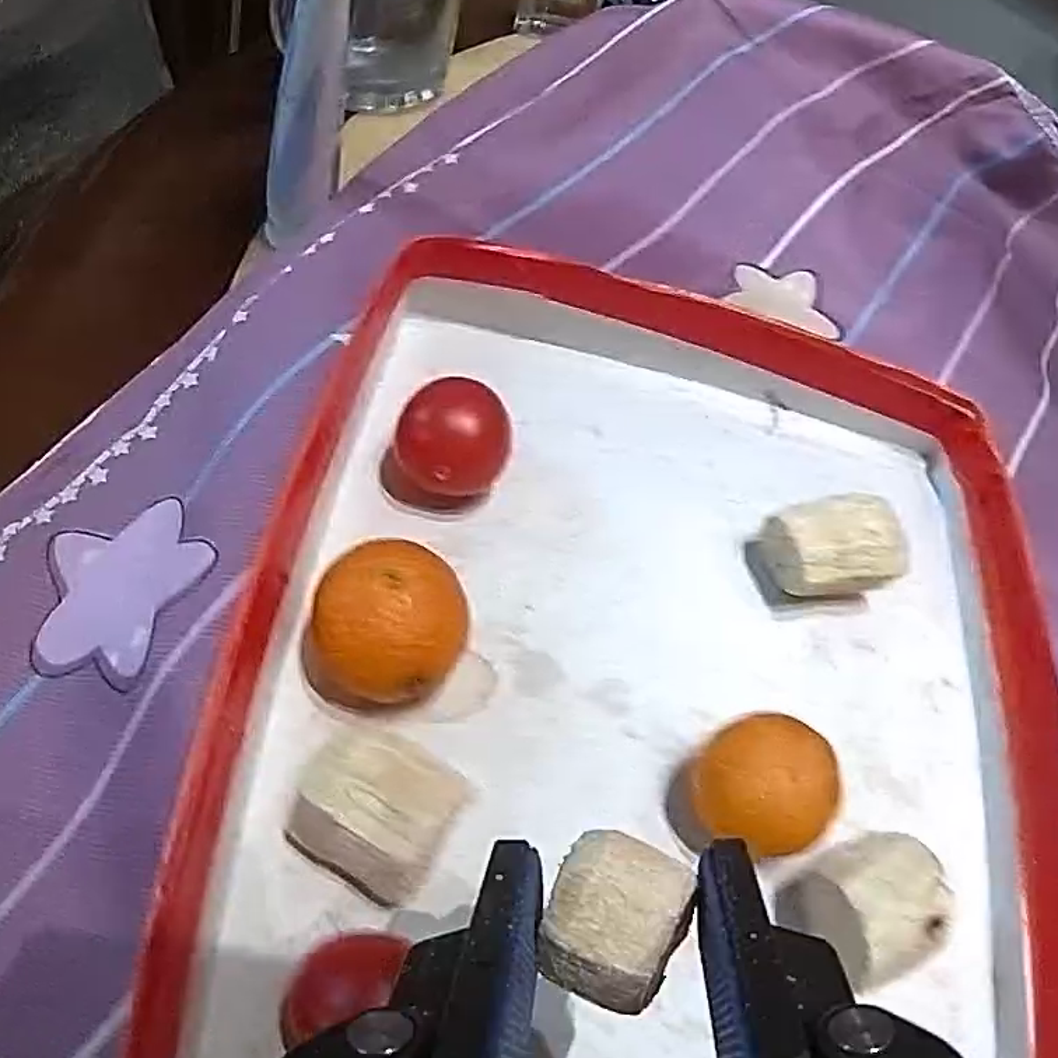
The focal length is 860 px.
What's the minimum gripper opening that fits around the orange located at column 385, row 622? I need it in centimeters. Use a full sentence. Edge to edge, the orange located at column 385, row 622 spans 4cm.
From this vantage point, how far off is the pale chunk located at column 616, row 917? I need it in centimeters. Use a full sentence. The pale chunk located at column 616, row 917 sits 11cm from the camera.
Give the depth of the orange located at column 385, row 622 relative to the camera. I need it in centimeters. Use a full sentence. The orange located at column 385, row 622 is at a depth of 18cm.
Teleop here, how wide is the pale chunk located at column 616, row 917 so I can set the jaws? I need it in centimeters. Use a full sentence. A grasp on the pale chunk located at column 616, row 917 requires a jaw opening of about 2cm.
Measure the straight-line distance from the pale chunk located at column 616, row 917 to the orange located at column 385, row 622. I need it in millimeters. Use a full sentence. The direct distance between the pale chunk located at column 616, row 917 and the orange located at column 385, row 622 works out to 93mm.
